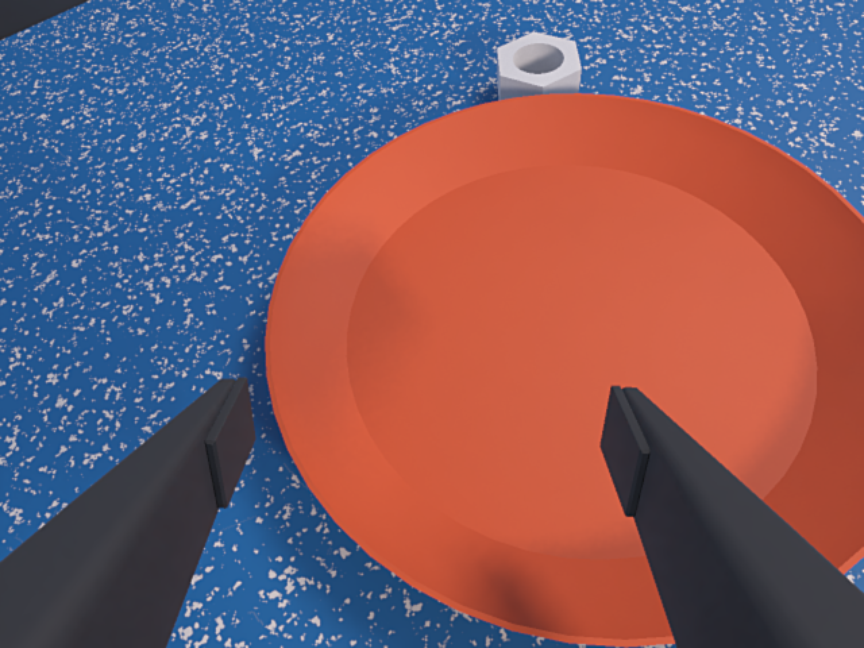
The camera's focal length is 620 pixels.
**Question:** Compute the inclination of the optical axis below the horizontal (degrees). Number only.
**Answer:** 57

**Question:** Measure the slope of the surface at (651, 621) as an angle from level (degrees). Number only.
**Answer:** 41

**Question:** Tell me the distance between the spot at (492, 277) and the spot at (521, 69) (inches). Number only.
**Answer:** 4

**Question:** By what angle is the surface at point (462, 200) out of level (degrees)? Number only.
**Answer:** 0

